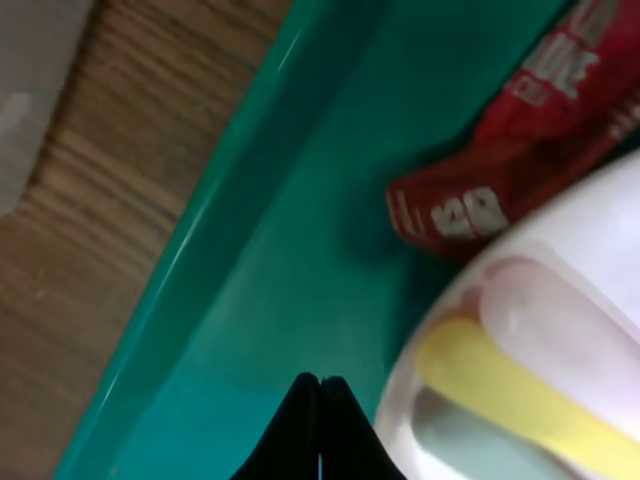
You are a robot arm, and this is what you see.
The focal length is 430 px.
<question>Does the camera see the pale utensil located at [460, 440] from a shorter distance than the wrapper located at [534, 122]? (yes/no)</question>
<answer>No</answer>
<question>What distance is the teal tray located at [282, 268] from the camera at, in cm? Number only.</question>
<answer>11.8</answer>
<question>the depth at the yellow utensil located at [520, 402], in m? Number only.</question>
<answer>0.103</answer>
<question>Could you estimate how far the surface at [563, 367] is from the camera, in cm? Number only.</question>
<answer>9.9</answer>
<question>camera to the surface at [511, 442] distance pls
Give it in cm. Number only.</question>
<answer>11.1</answer>
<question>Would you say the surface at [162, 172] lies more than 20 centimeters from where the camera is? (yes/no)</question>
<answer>No</answer>
